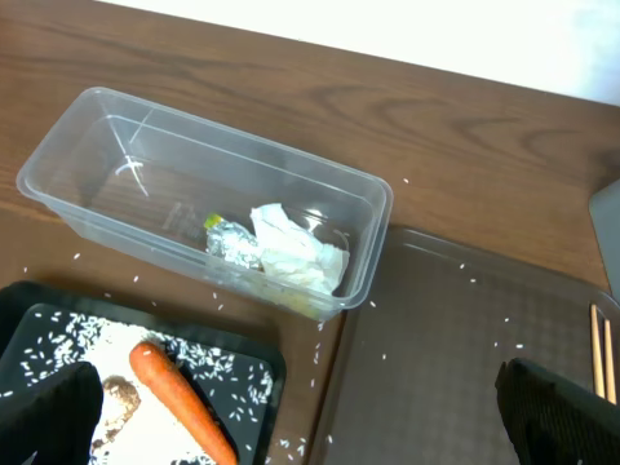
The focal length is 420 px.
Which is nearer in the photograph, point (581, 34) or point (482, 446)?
point (482, 446)

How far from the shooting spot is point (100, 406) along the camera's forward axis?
9.6 centimetres

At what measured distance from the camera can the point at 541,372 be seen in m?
0.083

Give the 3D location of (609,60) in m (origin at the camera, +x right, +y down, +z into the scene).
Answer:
(0.398, -0.230, 0.562)

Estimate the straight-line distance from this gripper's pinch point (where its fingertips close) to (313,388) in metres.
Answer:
0.325

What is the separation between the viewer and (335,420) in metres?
0.388

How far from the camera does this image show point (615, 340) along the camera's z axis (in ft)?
1.475

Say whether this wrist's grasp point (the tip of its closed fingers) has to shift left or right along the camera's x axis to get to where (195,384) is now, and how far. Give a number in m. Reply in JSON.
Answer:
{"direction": "left", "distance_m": 0.104}

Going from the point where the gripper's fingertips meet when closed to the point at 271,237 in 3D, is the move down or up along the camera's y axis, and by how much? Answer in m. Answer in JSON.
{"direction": "up", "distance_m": 0.029}

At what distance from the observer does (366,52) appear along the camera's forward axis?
61.1 centimetres

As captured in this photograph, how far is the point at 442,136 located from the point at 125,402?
477mm

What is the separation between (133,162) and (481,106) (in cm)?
46.7

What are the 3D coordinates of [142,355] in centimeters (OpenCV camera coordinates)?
(-14.9, 11.0, 36.9)

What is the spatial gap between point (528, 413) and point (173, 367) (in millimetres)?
346

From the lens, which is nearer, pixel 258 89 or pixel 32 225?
pixel 32 225

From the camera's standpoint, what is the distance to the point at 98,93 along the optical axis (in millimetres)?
406

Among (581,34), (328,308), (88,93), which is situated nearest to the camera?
(328,308)

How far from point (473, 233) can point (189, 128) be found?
13.38 inches

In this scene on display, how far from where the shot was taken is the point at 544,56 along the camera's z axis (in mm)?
571

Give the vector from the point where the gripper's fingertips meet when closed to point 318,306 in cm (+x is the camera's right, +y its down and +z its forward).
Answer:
(1.0, 3.3, 28.2)

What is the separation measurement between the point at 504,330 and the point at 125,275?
1.310 ft

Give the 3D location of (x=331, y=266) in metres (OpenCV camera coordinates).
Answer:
(0.021, 0.035, 0.433)

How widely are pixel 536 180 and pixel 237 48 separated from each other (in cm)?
44.2

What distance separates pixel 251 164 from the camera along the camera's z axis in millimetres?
434

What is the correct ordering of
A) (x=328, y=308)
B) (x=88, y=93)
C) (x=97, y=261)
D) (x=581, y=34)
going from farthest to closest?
(x=581, y=34) → (x=97, y=261) → (x=88, y=93) → (x=328, y=308)

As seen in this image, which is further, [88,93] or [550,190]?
[550,190]

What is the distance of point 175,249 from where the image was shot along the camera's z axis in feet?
1.144
